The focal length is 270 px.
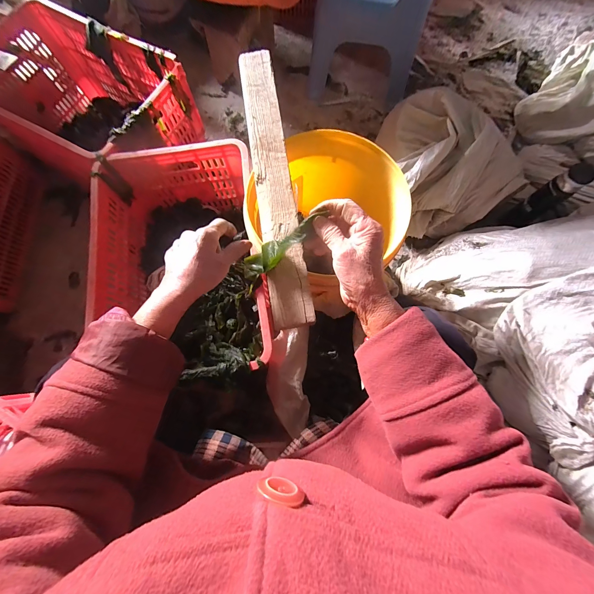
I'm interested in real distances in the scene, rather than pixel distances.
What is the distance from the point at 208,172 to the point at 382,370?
66.8 centimetres

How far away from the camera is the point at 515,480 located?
236mm

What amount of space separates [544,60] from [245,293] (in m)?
1.64

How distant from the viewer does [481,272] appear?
0.71 metres

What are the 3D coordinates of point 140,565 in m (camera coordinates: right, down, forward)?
(-0.077, 0.132, 0.133)

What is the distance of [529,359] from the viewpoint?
0.58 metres

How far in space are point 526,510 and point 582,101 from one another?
4.184ft

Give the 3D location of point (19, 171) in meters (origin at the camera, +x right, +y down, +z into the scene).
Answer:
(-0.886, -0.401, 0.862)

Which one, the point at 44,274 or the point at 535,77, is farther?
the point at 535,77

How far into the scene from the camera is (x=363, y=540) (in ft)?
0.48

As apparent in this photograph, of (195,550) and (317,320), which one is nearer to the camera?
(195,550)

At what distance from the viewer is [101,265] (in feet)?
1.90

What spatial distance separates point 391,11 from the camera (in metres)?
0.79

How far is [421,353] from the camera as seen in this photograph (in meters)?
0.28

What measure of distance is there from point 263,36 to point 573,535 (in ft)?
4.61

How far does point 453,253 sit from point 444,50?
100.5 cm

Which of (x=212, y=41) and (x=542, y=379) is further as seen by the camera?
(x=212, y=41)

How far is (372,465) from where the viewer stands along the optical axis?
0.34 metres

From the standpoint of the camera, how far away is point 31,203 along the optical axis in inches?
35.33

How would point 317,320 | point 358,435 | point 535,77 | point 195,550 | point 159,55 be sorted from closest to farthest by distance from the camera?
1. point 195,550
2. point 358,435
3. point 317,320
4. point 159,55
5. point 535,77

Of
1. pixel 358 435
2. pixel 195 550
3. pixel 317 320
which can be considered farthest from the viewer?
pixel 317 320

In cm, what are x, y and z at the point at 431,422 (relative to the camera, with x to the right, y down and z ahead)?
(13.2, 12.3, 26.5)

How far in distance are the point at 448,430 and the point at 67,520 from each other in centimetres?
33.1
